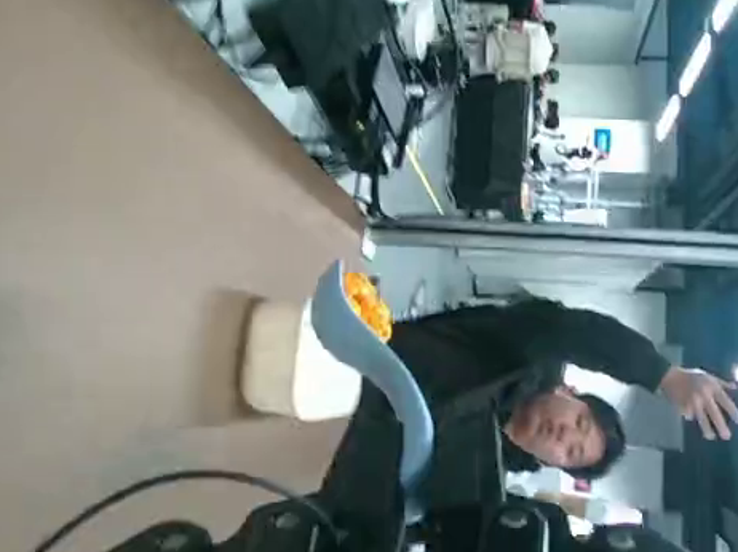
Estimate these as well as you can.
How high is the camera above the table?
279 mm.

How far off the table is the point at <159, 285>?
0 mm.

